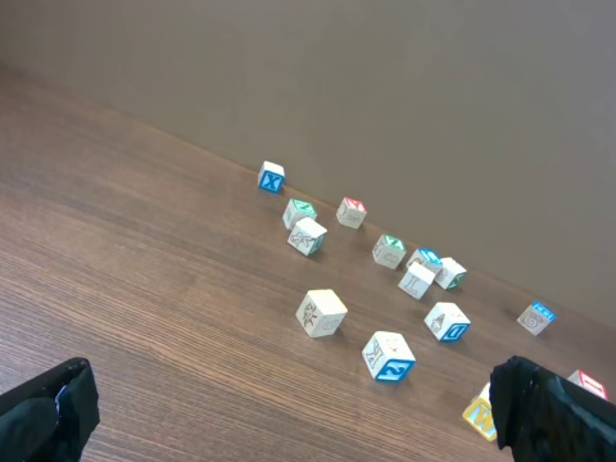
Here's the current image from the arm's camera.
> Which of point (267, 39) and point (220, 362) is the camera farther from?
point (267, 39)
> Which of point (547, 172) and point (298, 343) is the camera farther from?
point (547, 172)
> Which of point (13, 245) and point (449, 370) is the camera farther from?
point (449, 370)
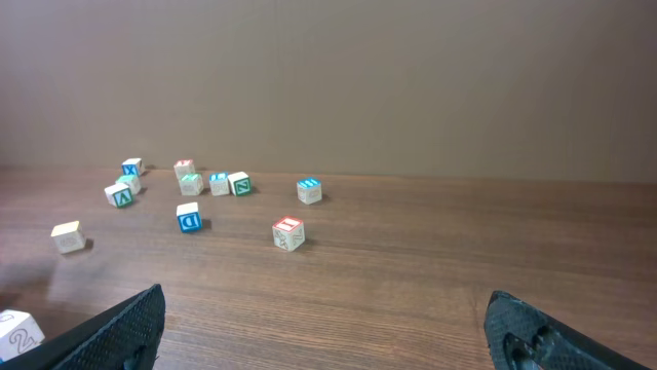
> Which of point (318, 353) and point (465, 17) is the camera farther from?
point (465, 17)
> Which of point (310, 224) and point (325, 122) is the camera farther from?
point (325, 122)
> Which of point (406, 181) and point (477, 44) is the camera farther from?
point (406, 181)
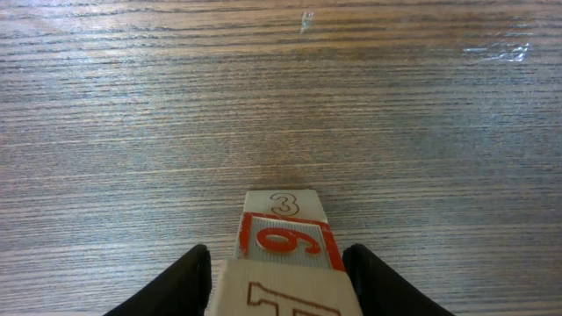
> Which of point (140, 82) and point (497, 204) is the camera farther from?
point (497, 204)
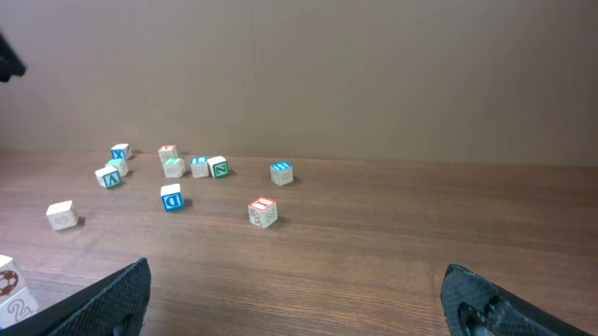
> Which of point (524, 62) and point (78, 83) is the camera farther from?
point (78, 83)
